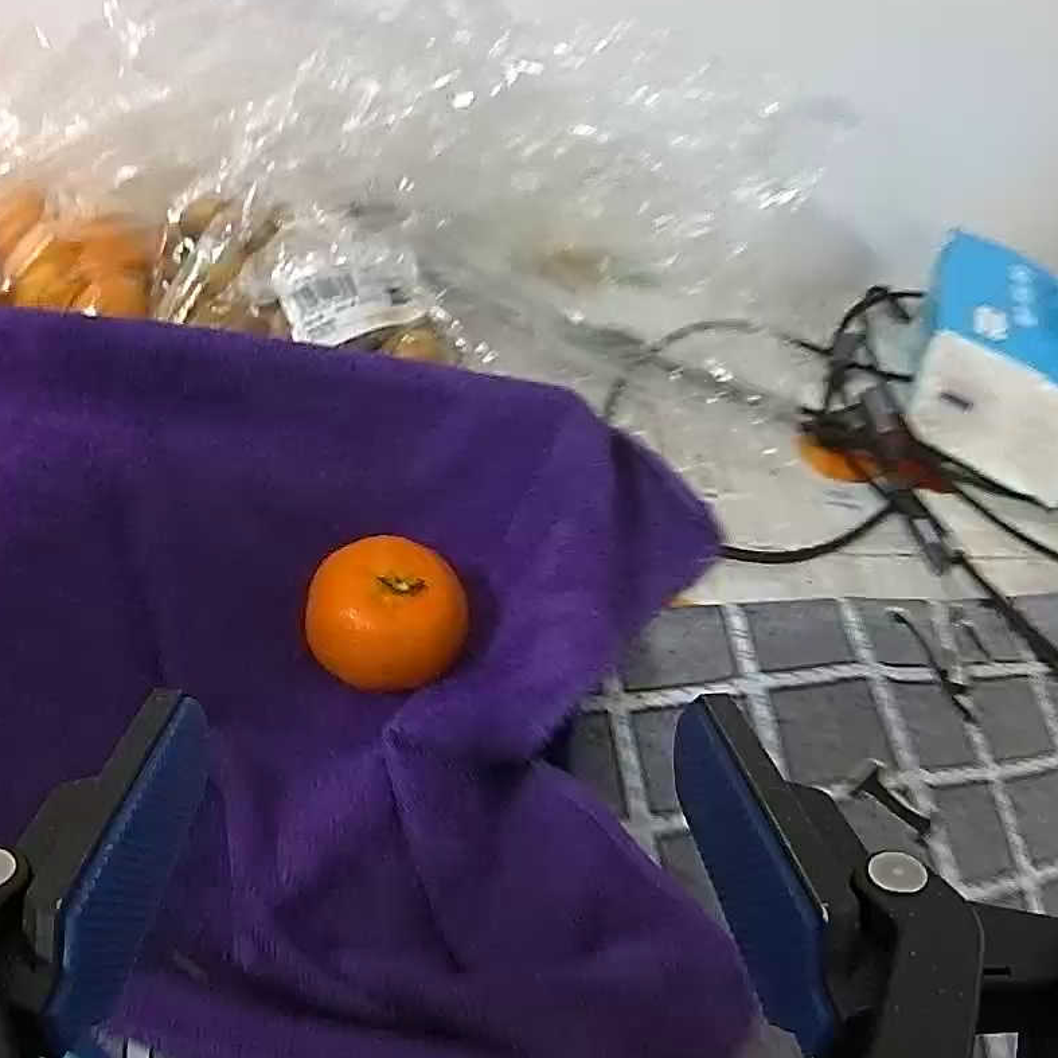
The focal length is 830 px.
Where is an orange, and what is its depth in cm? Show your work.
Pixel: (383, 604)
Endpoints: (305, 613), (468, 613)
Apparent size = 468 - 305 = 163 px
Physical size ~ 4.2 cm
Distance = focal length * physical size / apparent size = 830 * 4.2 / 163 = 21.4 cm
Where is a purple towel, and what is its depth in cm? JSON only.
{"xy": [406, 925], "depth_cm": 17.0}
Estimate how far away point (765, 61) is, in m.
0.349
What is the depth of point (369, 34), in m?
0.318
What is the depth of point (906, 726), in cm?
22.0
